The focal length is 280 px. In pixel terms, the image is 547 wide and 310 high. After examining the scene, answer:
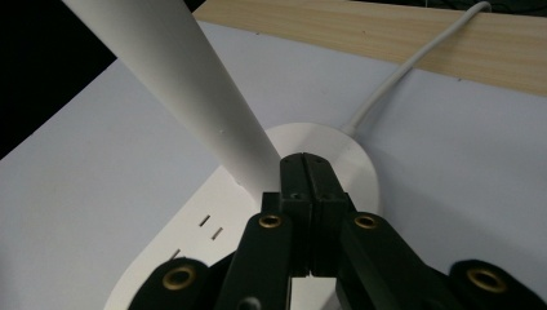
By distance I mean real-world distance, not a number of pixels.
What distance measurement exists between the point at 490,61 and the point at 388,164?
123mm

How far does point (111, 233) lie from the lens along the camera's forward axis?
8.79 inches

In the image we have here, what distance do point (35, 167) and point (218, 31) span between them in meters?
0.267

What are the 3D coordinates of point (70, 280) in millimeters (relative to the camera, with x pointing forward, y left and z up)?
(213, 155, -96)

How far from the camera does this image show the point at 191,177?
0.734 ft

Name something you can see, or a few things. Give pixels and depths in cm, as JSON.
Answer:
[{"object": "pole", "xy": [174, 78], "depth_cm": 7.5}]

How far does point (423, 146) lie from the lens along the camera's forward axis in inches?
6.67

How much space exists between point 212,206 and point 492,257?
0.142 meters

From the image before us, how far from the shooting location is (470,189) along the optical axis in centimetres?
14.7

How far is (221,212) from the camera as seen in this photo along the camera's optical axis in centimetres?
15.9

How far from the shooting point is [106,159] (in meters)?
0.280

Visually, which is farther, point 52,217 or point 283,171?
point 52,217

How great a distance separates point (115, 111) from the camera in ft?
1.064

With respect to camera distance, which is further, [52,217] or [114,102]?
[114,102]

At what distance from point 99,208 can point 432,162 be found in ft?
0.857

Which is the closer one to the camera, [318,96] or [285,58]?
[318,96]

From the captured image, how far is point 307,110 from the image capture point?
0.219 meters

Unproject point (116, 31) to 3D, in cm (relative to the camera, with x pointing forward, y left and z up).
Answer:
(6.5, 3.6, 2.9)
